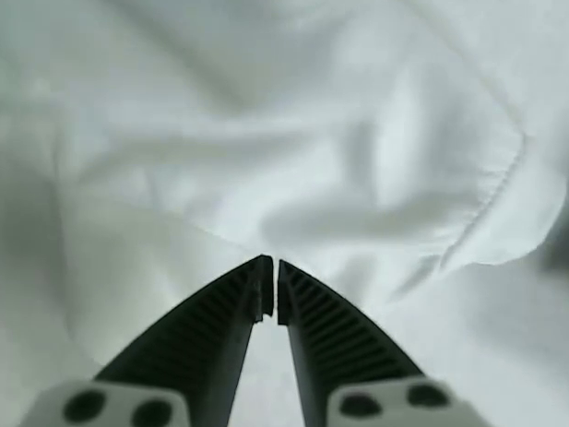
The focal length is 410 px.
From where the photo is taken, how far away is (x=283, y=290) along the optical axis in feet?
0.41

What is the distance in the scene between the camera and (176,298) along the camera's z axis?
207 mm

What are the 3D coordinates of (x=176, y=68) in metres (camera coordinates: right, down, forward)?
(-0.043, -0.058, 0.168)

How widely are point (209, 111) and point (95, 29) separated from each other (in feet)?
0.17

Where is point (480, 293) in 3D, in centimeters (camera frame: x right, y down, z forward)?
(9.4, 3.9, 19.9)

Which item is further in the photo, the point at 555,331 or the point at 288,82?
the point at 555,331

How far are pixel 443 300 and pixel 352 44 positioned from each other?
0.412 ft

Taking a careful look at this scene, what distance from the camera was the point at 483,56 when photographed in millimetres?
161

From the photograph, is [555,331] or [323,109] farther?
[555,331]

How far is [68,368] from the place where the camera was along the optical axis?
0.23m

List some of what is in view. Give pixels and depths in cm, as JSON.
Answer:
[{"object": "white cloth", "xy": [295, 163], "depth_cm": 18.0}]

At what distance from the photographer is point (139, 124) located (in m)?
0.18

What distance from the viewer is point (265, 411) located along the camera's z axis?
0.757ft

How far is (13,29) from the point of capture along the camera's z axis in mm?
165

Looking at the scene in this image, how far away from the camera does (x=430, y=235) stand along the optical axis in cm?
18.9

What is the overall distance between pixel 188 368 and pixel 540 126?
16.5cm

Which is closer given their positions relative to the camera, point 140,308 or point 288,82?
point 288,82

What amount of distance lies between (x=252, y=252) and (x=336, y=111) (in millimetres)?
75
